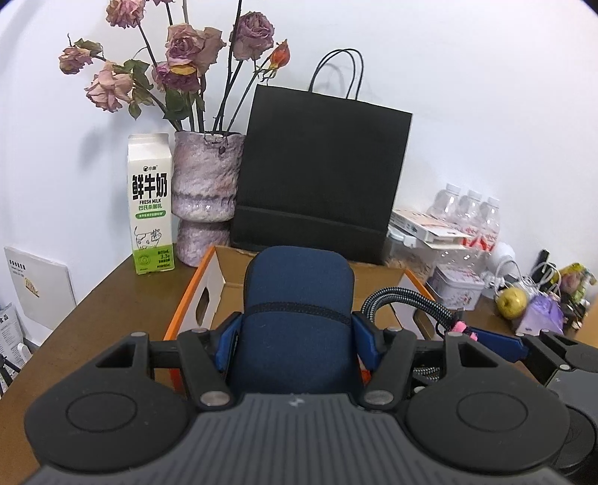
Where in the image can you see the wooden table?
(112, 310)

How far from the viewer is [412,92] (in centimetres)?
45.8

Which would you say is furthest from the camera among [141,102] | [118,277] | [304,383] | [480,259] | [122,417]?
[480,259]

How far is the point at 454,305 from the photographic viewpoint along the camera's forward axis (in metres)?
0.48

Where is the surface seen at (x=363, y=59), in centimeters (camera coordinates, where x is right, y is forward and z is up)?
(12.7, 43.7, 36.7)

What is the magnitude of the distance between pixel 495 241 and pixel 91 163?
3.323ft

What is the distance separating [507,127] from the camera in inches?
18.21

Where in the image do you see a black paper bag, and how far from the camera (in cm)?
(321, 175), 42.7 cm

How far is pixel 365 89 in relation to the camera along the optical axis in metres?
0.46

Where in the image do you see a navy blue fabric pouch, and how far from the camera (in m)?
(295, 310), 0.134 m

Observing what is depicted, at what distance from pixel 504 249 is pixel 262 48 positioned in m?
0.64

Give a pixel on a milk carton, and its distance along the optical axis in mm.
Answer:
(150, 205), 398 mm

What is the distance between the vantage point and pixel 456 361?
7.2cm

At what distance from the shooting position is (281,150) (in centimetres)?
41.5

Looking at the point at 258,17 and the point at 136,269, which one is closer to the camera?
the point at 258,17

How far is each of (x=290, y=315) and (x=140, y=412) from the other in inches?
3.55

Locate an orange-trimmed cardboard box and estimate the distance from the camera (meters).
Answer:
(209, 284), 0.374 meters

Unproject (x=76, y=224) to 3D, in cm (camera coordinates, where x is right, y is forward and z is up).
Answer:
(-60.0, 57.9, 6.7)

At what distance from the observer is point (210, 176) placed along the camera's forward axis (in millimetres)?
414

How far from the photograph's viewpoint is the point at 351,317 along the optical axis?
142mm

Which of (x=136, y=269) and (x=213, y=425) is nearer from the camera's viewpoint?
(x=213, y=425)

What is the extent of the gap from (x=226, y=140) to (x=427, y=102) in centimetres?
39.8
